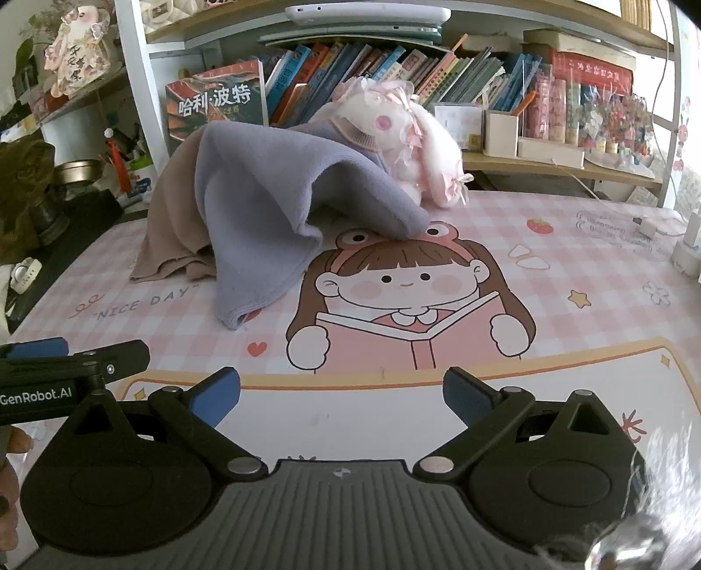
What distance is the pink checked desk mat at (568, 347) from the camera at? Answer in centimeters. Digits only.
21
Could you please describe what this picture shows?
A black gripper is in front of a desk with a pink checked cartoon mat, a crumpled purplish-grey and brown cloth, a white and pink plush toy, and shelves of books behind.
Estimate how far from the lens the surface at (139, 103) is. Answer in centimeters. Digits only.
39
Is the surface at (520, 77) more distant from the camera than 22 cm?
yep
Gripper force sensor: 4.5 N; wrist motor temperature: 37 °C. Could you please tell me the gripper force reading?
The gripper force reading is 4.5 N.
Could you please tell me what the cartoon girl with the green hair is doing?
The cartoon girl actually has brown hair, and she is holding an open book.
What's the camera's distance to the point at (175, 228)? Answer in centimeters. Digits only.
35
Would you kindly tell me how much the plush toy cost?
Sorry, I can't tell from the photo.
